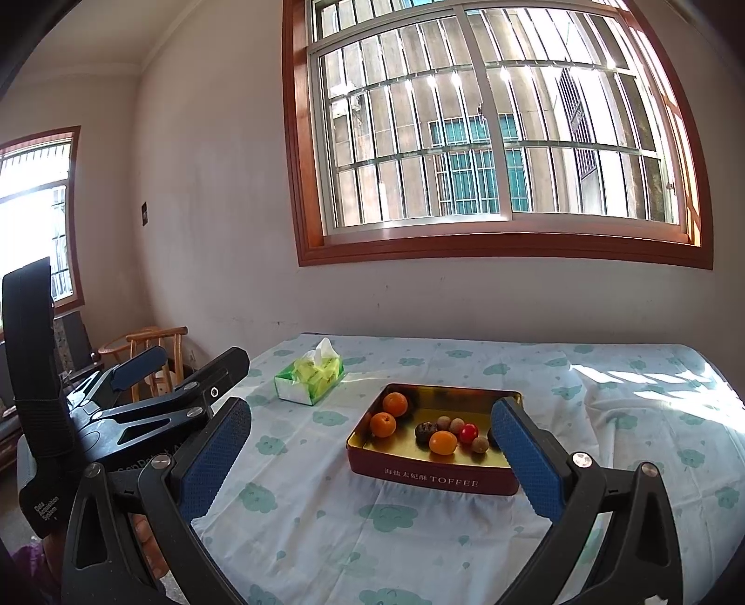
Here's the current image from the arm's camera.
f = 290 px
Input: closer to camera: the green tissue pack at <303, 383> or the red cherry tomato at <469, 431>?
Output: The red cherry tomato.
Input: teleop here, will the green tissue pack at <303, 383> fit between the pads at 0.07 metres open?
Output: No.
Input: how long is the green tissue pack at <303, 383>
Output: Approx. 0.155 metres.
